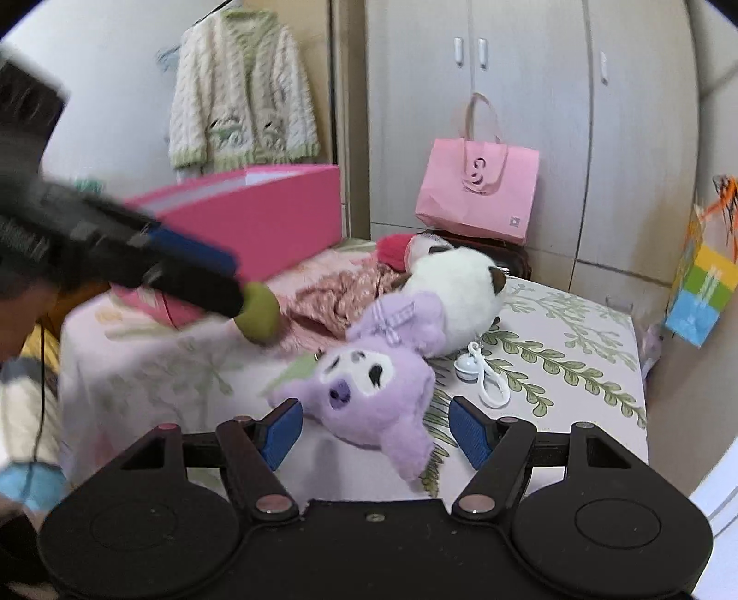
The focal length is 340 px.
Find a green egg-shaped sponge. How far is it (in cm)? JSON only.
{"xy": [260, 311], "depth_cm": 26.1}
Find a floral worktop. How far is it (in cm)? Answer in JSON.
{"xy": [576, 350], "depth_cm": 25.6}
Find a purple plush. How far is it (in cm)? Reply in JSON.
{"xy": [369, 387], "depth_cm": 17.1}
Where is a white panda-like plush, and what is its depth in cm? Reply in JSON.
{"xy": [456, 290], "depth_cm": 21.5}
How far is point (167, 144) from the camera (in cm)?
126.8
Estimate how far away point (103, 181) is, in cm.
107.8
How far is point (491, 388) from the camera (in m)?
0.22
